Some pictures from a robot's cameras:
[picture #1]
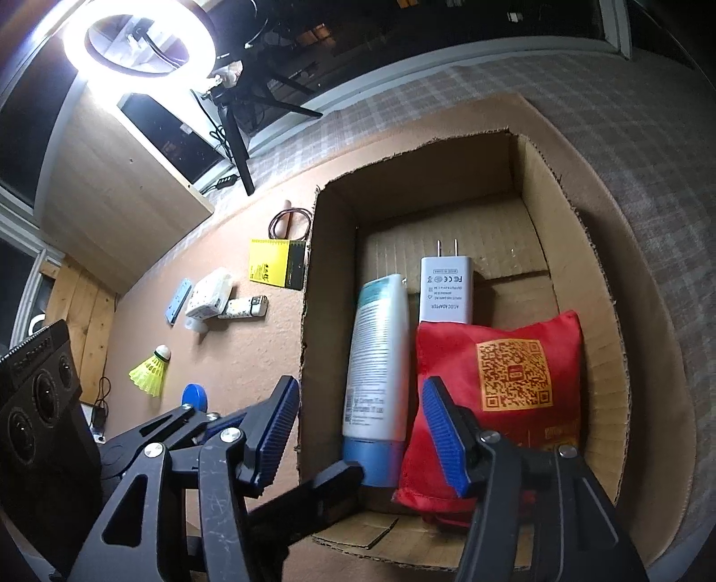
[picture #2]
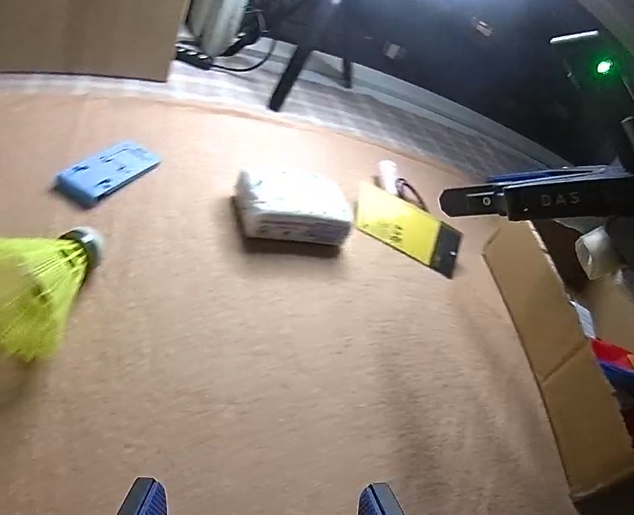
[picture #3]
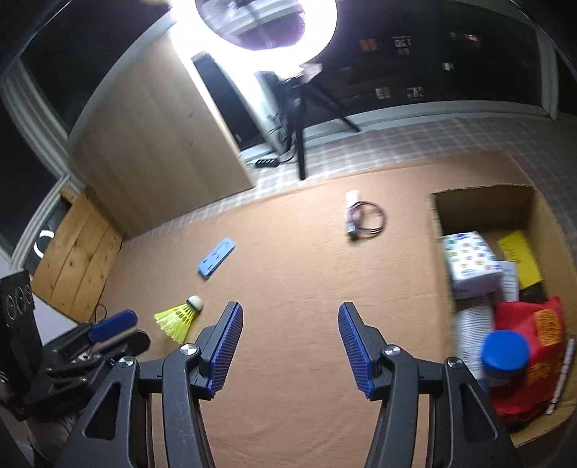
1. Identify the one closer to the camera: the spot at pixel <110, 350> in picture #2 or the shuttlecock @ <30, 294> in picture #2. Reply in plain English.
That's the shuttlecock @ <30, 294> in picture #2.
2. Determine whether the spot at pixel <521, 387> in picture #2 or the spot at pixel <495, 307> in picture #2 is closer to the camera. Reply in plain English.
The spot at pixel <521, 387> in picture #2, I think.
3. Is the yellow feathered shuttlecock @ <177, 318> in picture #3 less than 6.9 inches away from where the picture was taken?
no
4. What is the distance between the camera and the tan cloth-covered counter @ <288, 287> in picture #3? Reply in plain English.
About 11.5 inches from the camera.
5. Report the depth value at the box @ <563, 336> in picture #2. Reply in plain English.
It's about 12.8 inches away.
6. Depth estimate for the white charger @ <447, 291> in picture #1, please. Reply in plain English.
Approximately 6.7 inches.
